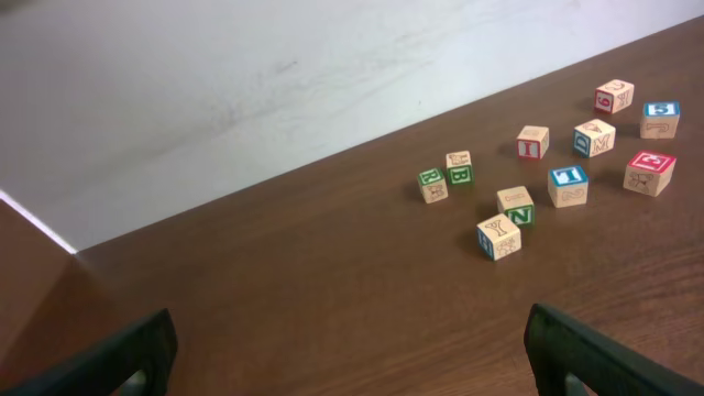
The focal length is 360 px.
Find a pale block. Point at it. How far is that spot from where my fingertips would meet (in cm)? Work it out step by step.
Where the fingertips would meet: at (348, 325), depth ≈ 9.5 cm
Pale block: at (497, 231), depth ≈ 35.4 cm
Forward = object depth - fingertip depth = 35.4 - 9.5 = 25.9 cm
Right of the fingertips ≈ 14.5 cm
Down from the fingertips ≈ -0.1 cm
Distance = sqrt(forward^2 + right^2 + down^2) = sqrt(25.9^2 + 14.5^2 + (-0.1)^2) = 29.7 cm
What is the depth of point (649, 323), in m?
0.277
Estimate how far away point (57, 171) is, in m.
0.579
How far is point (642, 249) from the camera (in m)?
0.324
